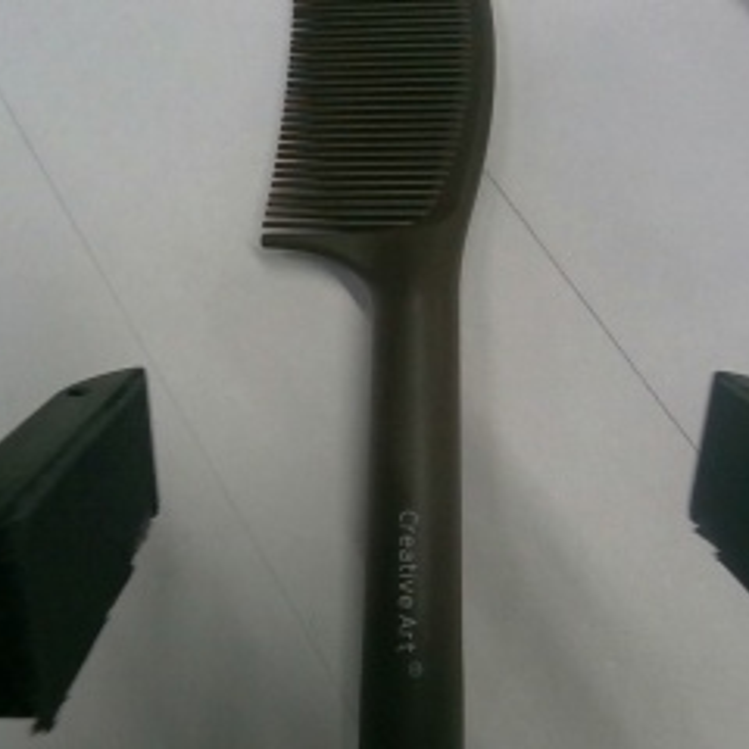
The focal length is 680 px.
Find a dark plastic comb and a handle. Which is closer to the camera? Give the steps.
Dark plastic comb: pixel (391, 67), depth: about 16.9 cm
Handle: pixel (413, 538), depth: about 13.3 cm
Depths: 13.3 < 16.9
Closer: handle
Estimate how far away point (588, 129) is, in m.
0.170
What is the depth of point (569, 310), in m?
0.158
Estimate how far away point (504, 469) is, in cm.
14.9
